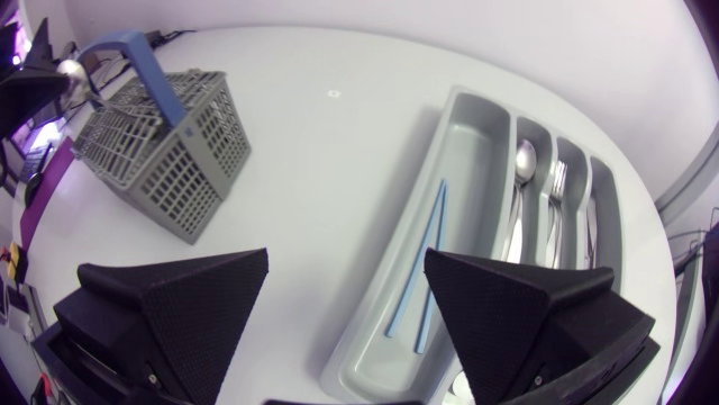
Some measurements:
Query: How far away from the viewer does the spoon located at [525, 163] sit in metres?
Result: 0.264 meters
Query: Please report the distance between the lens and pixel [282, 138]. In metres, please.
Result: 0.321 meters
Query: What is the distance between the camera and pixel [506, 133] in metres?
Result: 0.258 meters
Query: Given 0.11 meters, is pixel [451, 261] nearer the camera than that? Write 1 for yes and 0 for no.
Result: 1
